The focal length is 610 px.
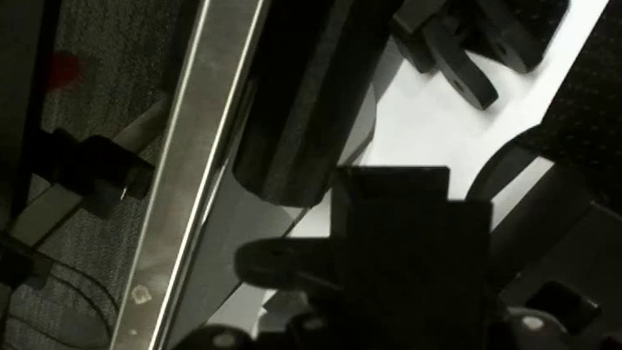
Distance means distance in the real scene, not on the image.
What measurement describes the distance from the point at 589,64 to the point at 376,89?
3.06 inches

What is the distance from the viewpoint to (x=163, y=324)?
0.743ft

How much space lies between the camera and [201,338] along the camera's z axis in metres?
0.116

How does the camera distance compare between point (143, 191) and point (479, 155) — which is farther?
point (143, 191)

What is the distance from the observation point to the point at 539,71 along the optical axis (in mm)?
231

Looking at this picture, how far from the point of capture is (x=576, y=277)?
0.218m

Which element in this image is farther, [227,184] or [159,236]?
[227,184]

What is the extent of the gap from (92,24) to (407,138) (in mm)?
879

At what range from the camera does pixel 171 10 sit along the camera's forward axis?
37.85 inches

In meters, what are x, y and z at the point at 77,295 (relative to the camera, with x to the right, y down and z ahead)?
(-0.485, 0.251, 1.225)

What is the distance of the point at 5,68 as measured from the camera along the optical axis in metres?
0.237

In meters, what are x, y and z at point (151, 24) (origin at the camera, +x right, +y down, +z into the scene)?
(-0.255, -0.240, 0.976)

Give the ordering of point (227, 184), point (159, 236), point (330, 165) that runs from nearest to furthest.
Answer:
point (159, 236)
point (330, 165)
point (227, 184)

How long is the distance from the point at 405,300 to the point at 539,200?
0.416 feet

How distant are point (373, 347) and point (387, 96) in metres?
0.123

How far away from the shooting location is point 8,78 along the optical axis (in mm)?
239

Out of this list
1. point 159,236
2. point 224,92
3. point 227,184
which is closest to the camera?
point 224,92

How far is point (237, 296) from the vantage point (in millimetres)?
300

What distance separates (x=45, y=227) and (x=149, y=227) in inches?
3.58

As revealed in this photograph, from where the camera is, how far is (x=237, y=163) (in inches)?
9.26

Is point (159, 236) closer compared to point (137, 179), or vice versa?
point (159, 236)

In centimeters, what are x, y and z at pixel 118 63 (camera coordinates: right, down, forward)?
(-32.2, -18.6, 101.0)

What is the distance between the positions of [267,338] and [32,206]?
0.644ft
